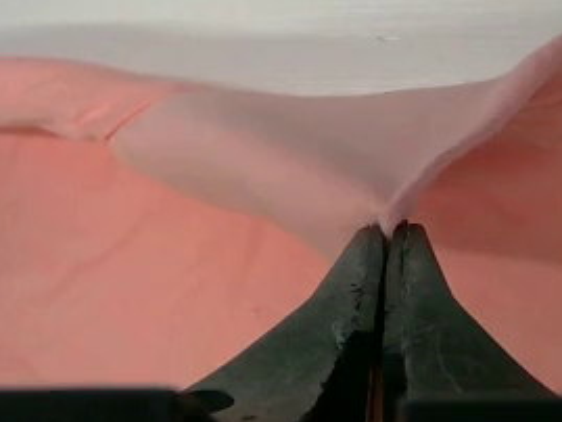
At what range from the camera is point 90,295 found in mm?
439

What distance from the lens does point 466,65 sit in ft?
1.084

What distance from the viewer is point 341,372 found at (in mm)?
86

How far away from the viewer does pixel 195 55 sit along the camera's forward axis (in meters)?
0.407

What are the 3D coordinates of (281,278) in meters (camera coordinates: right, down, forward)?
(0.001, 0.030, 0.375)

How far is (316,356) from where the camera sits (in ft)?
0.296

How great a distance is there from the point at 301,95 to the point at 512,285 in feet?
0.422

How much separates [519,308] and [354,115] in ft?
0.345

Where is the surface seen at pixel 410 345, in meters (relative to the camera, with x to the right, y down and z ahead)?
(0.014, 0.015, 0.092)

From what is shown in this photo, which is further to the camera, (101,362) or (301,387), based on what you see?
(101,362)

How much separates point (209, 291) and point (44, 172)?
0.394 ft

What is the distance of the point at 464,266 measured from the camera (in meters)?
0.324

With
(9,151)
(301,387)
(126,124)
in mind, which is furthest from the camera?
(9,151)

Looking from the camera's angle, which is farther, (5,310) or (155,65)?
(5,310)

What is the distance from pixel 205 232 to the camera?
0.400 m

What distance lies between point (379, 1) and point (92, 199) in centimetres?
18.2

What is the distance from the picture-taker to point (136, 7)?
0.428m

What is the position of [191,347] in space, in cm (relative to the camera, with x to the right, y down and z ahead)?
(-4.1, 6.3, 40.7)

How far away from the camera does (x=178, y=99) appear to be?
1.300 feet

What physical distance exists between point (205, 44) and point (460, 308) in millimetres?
319

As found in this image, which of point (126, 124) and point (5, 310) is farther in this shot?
point (5, 310)

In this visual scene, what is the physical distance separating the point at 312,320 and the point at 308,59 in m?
0.283

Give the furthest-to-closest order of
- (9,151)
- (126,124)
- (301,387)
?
(9,151), (126,124), (301,387)
